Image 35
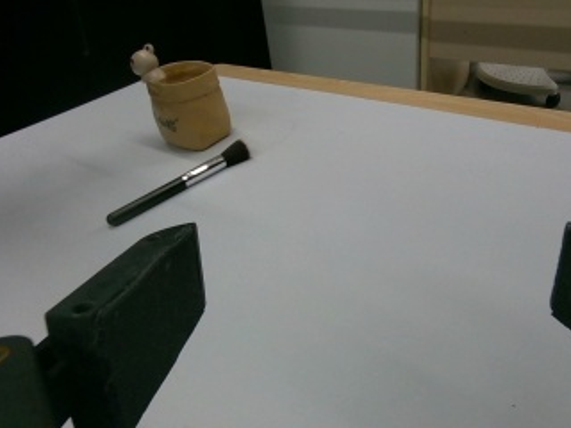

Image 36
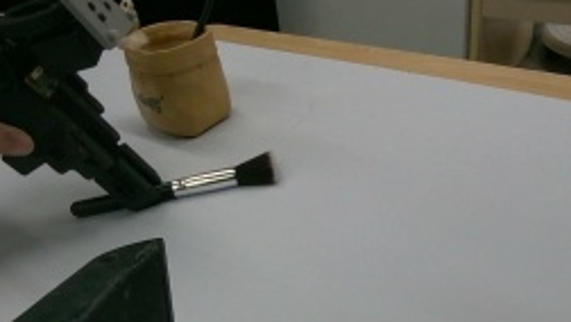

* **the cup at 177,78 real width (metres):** 0.07
